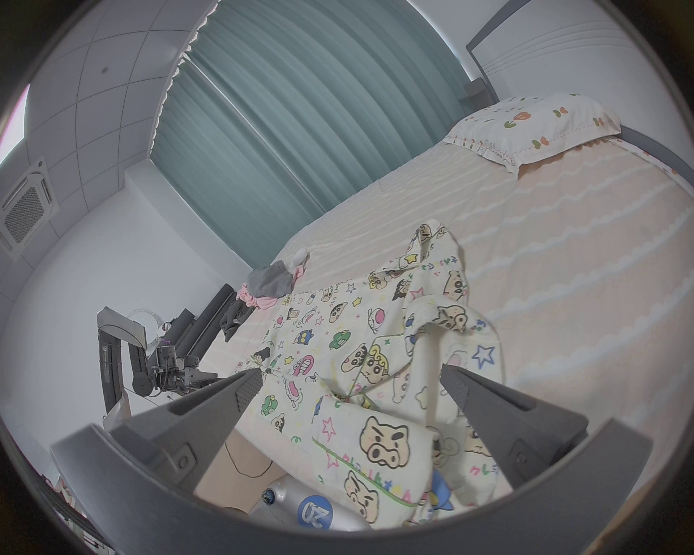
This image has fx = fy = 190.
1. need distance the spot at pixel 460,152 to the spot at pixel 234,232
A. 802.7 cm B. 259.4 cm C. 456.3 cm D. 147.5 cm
B.
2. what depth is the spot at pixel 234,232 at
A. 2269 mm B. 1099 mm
A.
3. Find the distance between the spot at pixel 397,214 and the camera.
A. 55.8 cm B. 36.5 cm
A.
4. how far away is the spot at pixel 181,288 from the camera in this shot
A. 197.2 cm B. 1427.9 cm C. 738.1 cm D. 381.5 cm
A.
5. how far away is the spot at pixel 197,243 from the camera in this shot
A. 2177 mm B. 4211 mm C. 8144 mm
A.
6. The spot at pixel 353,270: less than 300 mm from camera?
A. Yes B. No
B.
